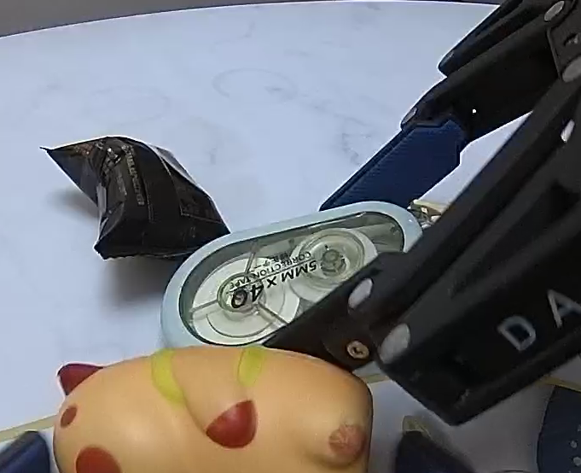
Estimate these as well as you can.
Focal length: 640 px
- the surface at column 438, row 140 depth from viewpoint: 7.2 inches
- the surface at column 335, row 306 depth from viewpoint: 5.2 inches
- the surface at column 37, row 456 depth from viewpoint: 4.9 inches
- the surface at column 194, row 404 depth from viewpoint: 4.9 inches
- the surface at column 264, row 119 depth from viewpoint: 12.4 inches
